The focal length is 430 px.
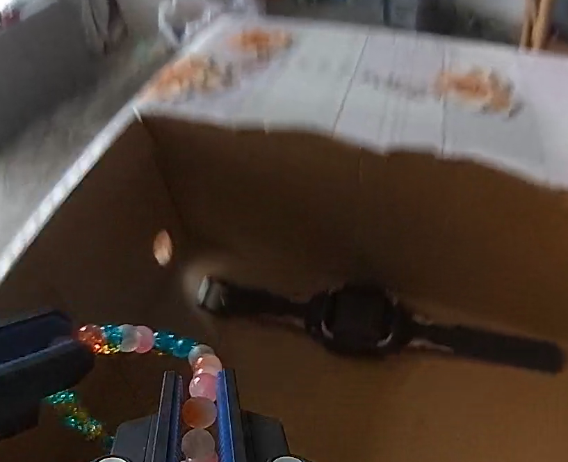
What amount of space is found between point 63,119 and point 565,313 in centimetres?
154.6

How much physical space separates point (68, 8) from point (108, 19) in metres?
0.320

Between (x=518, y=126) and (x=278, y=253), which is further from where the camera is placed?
(x=518, y=126)

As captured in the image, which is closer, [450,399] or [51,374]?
[51,374]

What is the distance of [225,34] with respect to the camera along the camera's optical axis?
21.30 inches

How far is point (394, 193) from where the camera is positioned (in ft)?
0.671

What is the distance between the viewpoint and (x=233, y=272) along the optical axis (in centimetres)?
27.5

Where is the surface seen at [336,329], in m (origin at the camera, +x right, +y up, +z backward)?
(0.030, -0.054, -0.233)

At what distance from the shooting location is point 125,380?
231 mm

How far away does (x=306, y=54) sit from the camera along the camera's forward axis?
1.588 ft

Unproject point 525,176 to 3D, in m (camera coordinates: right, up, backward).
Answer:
(0.109, 0.027, -0.170)

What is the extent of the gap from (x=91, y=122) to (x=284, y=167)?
1302 millimetres

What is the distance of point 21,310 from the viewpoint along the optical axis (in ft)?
0.554

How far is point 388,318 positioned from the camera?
23.5 centimetres

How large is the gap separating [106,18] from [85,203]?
1769 millimetres

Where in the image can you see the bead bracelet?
[198,416]

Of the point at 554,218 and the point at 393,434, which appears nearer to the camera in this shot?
the point at 554,218

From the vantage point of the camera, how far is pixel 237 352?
241 millimetres

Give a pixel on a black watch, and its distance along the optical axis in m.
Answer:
(361, 322), 0.234 m
